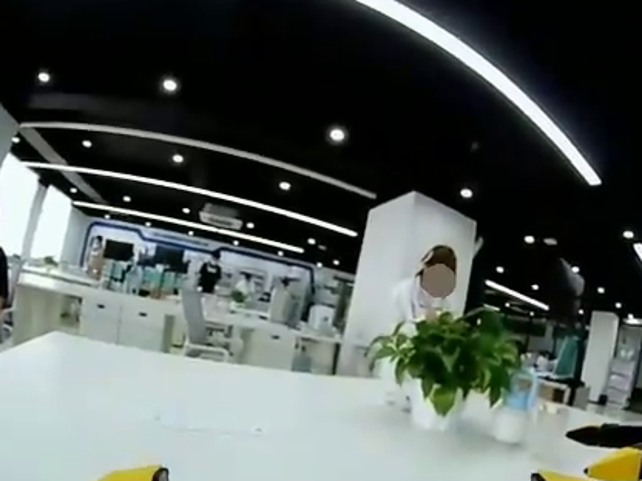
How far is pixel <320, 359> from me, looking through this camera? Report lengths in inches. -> 140.4in
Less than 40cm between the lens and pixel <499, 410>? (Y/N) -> N
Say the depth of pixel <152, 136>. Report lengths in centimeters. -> 336.3cm
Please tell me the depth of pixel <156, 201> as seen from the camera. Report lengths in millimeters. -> 5073mm
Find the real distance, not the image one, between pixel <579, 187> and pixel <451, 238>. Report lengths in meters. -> 1.548m
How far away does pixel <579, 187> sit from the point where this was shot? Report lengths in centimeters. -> 240.7cm
